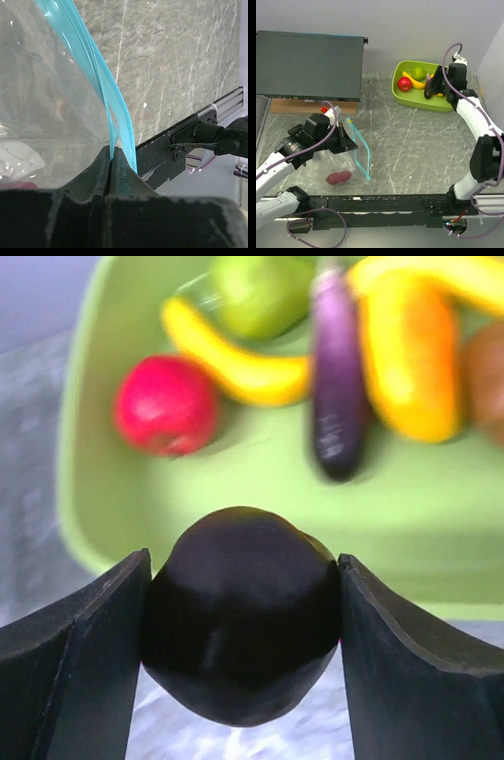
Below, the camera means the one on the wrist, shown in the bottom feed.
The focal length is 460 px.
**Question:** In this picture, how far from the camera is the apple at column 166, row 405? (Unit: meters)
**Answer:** 0.325 m

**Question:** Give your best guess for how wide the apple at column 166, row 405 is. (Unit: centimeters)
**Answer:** 7.7 cm

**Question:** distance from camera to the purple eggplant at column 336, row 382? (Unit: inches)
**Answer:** 12.0 in

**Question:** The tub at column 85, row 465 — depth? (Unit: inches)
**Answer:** 13.5 in

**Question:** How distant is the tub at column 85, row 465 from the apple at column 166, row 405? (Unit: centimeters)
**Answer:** 7.9 cm

